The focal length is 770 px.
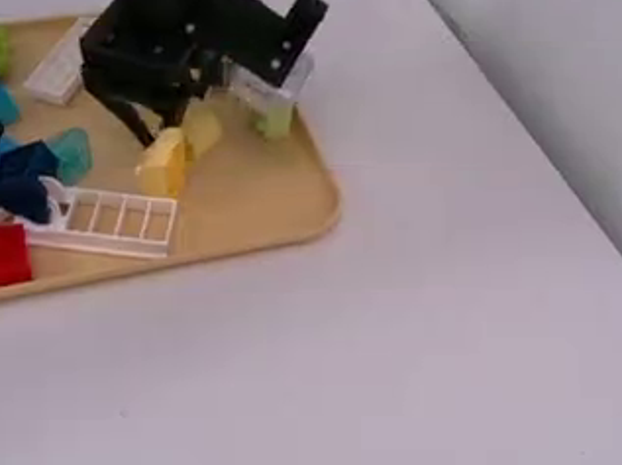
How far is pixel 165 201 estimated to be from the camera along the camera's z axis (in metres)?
0.502

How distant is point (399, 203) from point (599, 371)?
17.2 cm

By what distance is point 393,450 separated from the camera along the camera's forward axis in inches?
16.47

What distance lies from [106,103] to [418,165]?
22.8 centimetres

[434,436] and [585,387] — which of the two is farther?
[585,387]

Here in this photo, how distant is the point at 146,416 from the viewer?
1.359 feet

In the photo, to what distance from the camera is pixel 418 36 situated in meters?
0.684

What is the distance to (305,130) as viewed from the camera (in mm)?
568

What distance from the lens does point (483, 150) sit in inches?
23.35

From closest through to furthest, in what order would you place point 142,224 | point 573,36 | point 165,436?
point 165,436, point 142,224, point 573,36

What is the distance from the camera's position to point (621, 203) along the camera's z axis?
1.847 feet

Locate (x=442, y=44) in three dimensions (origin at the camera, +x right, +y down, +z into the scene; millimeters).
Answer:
(115, -165, 679)

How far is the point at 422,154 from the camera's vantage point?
0.581 metres

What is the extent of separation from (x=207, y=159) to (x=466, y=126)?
208 millimetres

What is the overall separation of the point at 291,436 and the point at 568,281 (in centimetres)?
22.1

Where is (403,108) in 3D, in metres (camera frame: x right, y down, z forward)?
(0.073, -0.098, 0.614)

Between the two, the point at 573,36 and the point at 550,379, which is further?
the point at 573,36

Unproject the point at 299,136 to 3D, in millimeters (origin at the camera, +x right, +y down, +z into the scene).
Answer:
(-9, -71, 570)

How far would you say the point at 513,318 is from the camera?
19.21 inches

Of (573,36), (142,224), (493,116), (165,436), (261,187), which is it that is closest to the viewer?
(165,436)

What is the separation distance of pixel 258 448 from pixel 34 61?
14.20 inches

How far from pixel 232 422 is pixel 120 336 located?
0.085 meters

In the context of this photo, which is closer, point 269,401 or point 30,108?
point 269,401
